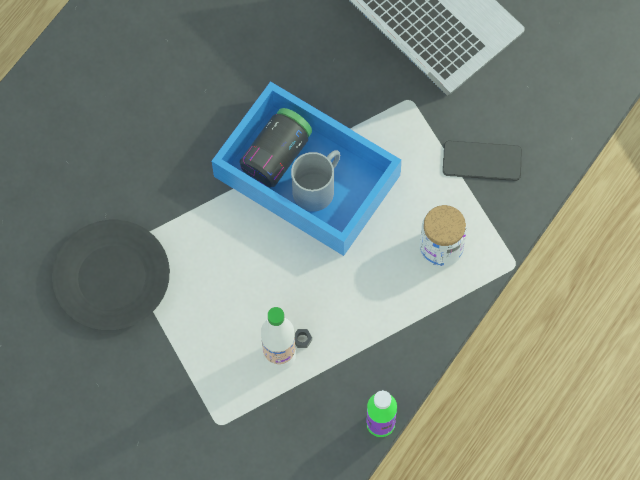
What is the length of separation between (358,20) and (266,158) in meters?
0.392

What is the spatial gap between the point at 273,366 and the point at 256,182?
352 millimetres

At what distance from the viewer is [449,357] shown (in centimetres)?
349.3

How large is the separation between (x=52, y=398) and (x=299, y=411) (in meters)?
0.458

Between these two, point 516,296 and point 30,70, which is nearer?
point 30,70

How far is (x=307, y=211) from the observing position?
11.805 ft

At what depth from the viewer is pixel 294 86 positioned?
369.9 cm

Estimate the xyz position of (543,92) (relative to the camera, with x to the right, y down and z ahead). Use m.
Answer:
(0.439, -0.290, 3.689)

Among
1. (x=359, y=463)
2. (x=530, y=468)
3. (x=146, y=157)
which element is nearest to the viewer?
(x=359, y=463)

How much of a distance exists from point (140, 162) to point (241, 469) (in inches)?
25.37

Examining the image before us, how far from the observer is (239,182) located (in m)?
3.568

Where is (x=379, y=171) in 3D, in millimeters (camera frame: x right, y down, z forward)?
(115, -132, 3627)

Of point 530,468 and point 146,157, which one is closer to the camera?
point 146,157

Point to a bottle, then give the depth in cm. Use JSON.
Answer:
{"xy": [381, 414], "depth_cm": 332.4}

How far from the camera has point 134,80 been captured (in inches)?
145.92

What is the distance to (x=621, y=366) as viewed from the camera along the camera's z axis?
4.380 meters

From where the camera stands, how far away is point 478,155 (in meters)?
3.632

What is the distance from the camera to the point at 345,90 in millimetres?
3695

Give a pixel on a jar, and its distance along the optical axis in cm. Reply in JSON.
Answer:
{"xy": [443, 236], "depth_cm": 345.3}
